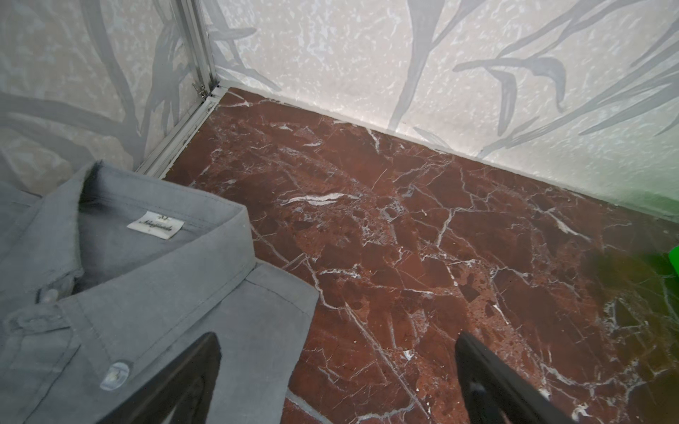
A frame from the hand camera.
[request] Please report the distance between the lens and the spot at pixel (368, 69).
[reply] ~432 millimetres
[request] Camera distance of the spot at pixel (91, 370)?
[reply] ~136 millimetres
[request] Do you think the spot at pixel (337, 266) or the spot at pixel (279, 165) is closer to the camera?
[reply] the spot at pixel (337, 266)
